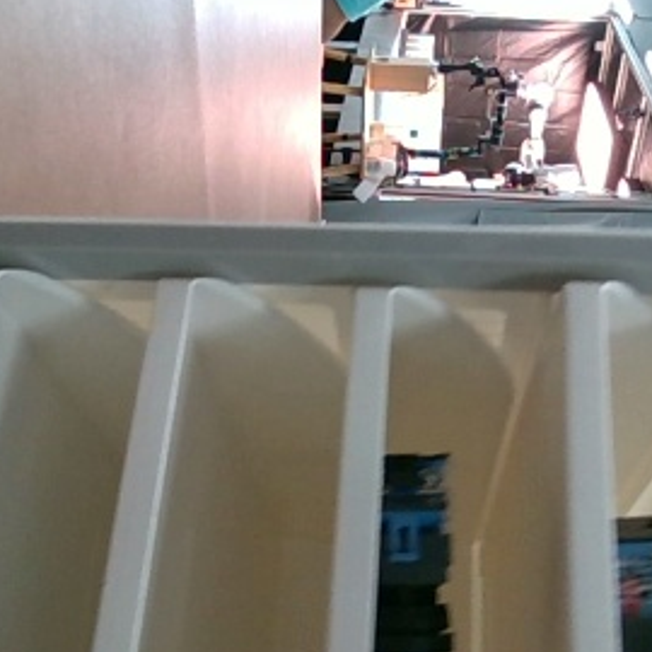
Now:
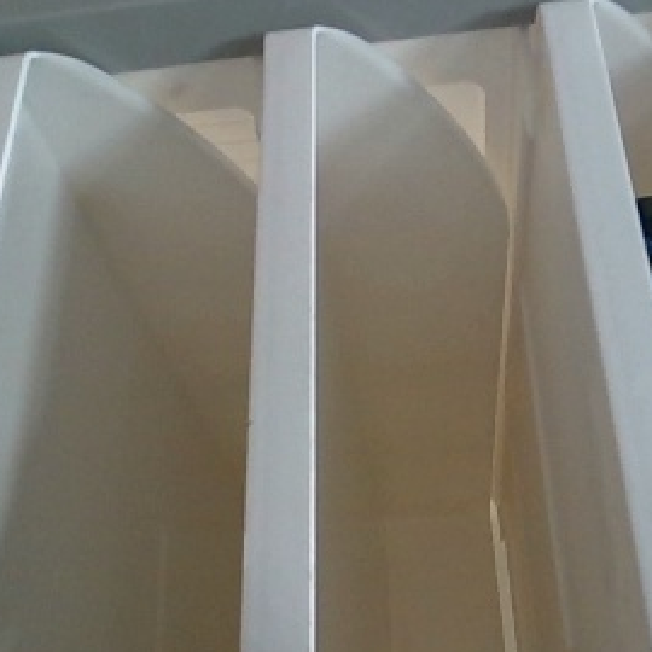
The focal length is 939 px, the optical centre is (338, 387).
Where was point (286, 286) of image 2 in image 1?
[148, 486]
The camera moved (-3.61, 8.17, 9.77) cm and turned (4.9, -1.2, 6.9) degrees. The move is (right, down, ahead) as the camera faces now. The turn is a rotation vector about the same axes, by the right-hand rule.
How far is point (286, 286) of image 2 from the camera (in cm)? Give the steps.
In image 1: (148, 486)
Lens distortion: small
With the camera's turn undone = (148, 486) rotated by (-4.9, 1.2, -6.9) degrees = (184, 589)
Parallax in y = 589 - 286 = 303 px
Pixels from centre = 589 - 387 = 202 px
Depth = (focal length × move down - pixels from centre × move ahead) / parallax = (939 × 8.17 - 202 × 9.77) / 303 = (7671.63 - 1973.54) / 303 = 5698.09 / 303 = 18.8 cm
